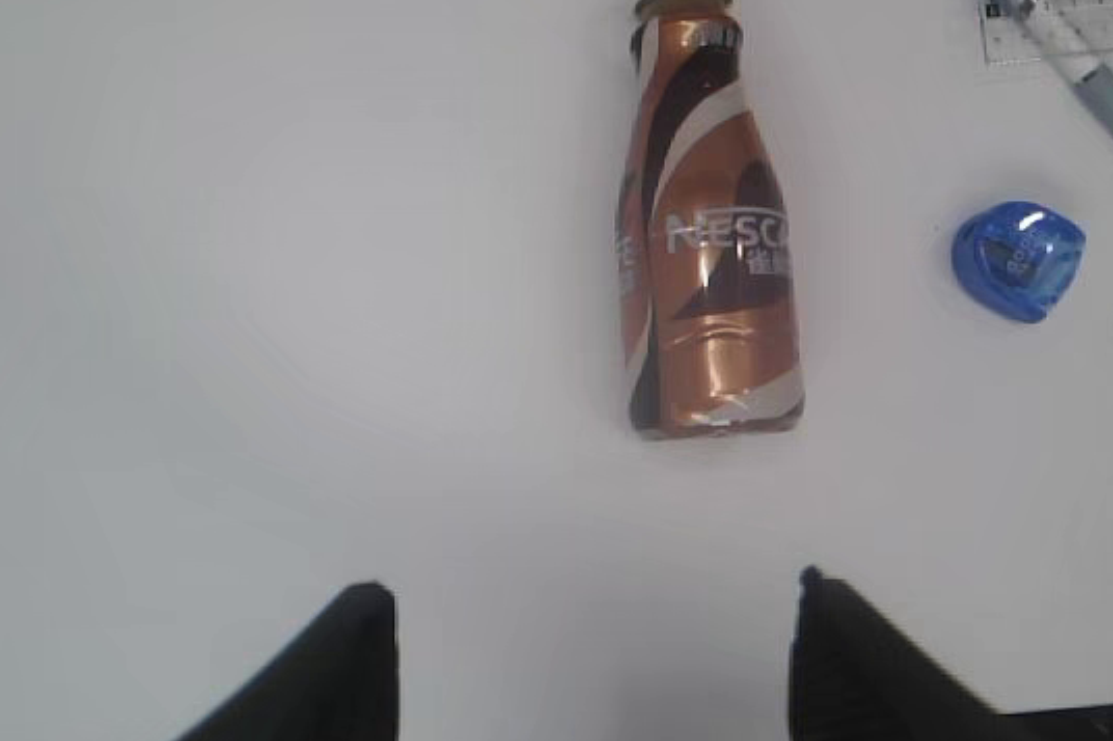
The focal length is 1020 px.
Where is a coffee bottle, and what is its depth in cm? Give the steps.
Position in the image: (702, 221)
Edge pixels: (621, 191), (774, 178)
Apparent size = √((774 − 621)² + (191 − 178)²) = 154 px
Real size ≈ 4.9 cm
Distance from the camera = focal length × real size ÷ apparent size = 1020 × 4.9 ÷ 154 = 32.5 cm
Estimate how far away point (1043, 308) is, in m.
0.357
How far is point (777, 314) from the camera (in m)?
0.318
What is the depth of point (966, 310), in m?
0.373
